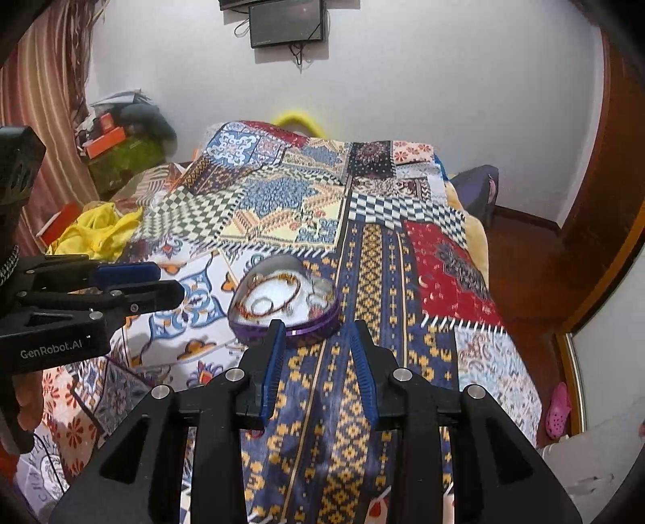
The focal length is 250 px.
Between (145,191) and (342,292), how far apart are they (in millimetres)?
1072

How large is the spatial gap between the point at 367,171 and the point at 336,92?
800 millimetres

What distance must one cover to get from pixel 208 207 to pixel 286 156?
0.30 metres

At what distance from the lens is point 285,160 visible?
0.60 metres

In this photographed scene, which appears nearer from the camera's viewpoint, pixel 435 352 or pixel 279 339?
pixel 279 339

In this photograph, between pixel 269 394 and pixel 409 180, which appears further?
pixel 409 180

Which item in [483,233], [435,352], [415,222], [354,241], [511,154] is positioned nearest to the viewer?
[435,352]

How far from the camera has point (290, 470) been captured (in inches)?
5.24

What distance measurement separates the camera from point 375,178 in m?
0.64

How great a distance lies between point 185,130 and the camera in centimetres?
137.5

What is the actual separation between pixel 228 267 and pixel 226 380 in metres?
0.24

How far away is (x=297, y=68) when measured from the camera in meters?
1.04

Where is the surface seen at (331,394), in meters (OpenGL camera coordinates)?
(0.013, -0.099, -0.175)

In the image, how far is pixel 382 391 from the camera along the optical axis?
71 mm

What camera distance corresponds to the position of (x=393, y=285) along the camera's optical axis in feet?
0.83

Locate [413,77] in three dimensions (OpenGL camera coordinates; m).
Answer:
(0.523, 0.992, -0.954)

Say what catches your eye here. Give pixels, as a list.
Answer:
- pink shoe [558,411]

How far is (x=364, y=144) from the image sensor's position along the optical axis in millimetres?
713
